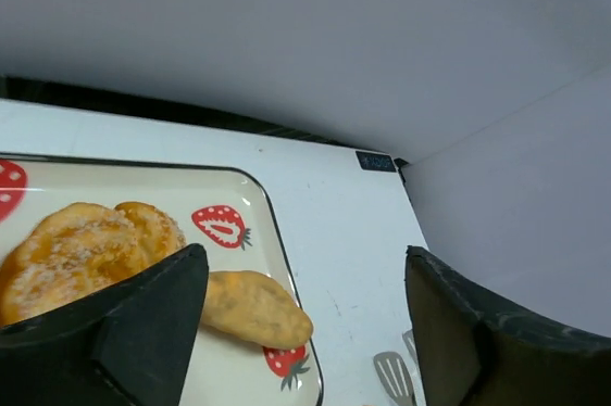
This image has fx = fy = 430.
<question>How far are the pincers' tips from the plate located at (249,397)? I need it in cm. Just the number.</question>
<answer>27.4</answer>
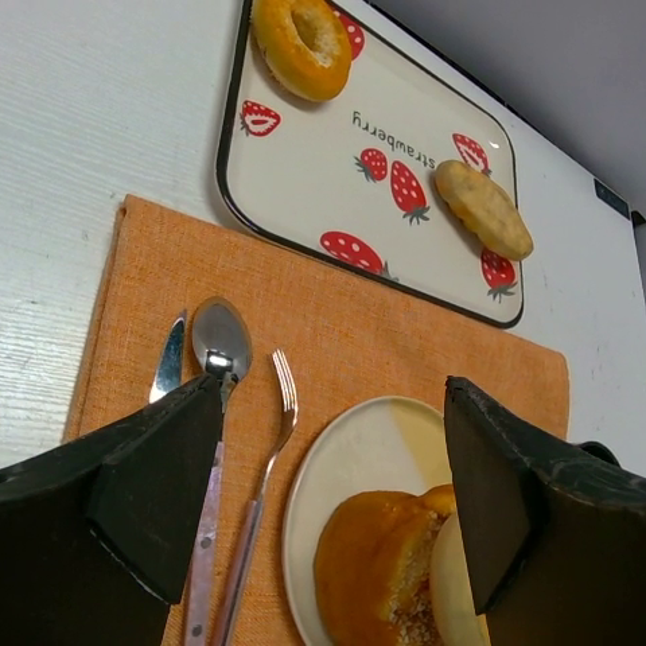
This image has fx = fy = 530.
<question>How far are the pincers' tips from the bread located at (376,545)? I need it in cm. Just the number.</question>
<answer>20.2</answer>
